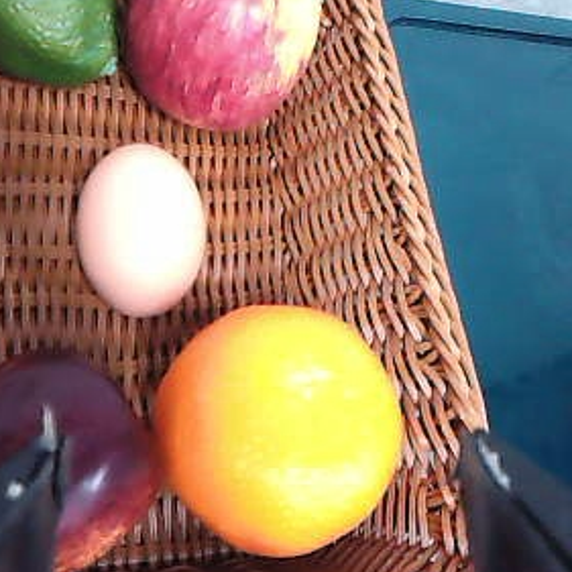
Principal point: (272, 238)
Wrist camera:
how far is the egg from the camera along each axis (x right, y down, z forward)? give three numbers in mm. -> (-44, -6, 306)
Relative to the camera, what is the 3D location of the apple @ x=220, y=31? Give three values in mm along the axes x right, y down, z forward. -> (-18, -72, 319)
